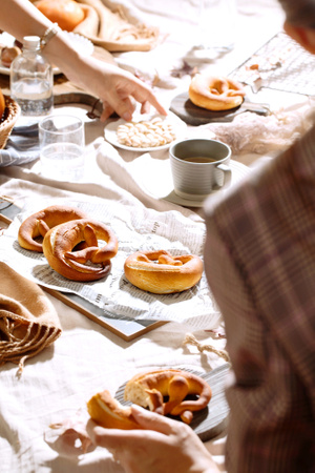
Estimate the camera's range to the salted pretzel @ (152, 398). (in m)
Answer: 1.08
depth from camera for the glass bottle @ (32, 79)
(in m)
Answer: 1.69
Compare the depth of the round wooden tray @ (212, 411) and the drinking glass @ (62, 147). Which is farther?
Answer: drinking glass
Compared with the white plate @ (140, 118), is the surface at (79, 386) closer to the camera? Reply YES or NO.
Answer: YES.
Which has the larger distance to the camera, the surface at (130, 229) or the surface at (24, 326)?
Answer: surface at (130, 229)
